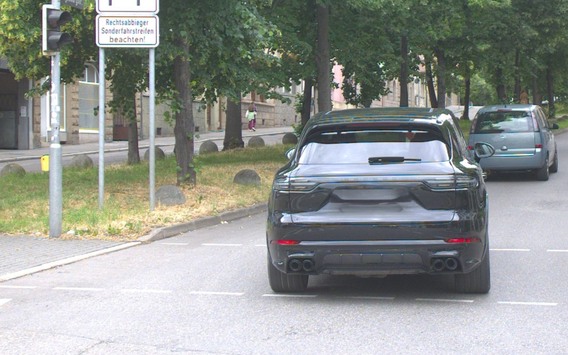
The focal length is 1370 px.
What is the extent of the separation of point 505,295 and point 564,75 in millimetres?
62388

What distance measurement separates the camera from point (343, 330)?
10.5 m

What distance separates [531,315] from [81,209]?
10022mm

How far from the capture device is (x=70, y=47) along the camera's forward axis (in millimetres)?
17186

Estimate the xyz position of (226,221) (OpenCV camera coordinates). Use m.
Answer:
(-0.82, 0.63, 19.59)

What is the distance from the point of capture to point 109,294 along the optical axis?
12693 mm

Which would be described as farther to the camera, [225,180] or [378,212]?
[225,180]

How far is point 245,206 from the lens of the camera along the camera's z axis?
20.9m

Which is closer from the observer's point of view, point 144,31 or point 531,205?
point 144,31

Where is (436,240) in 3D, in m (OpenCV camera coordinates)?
(1.23, 0.51, 10.99)

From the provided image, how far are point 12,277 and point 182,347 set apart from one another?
483 cm

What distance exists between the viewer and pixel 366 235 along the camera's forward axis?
1115cm

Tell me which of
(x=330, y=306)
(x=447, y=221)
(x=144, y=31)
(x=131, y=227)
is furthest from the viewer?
(x=144, y=31)

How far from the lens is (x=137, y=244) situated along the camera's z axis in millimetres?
16861

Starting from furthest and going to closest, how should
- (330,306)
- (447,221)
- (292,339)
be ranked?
(330,306)
(447,221)
(292,339)

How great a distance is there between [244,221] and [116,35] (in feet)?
10.8

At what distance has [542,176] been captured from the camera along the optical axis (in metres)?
29.9

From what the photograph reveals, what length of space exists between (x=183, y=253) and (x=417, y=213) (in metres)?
5.54

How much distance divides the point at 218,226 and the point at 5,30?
4232 mm

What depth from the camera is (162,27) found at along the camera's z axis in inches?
761

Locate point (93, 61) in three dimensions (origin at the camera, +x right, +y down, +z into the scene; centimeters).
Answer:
(-294, -178, 2109)

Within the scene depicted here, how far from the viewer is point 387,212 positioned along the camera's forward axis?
1115 centimetres

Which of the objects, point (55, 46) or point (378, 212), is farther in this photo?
point (55, 46)
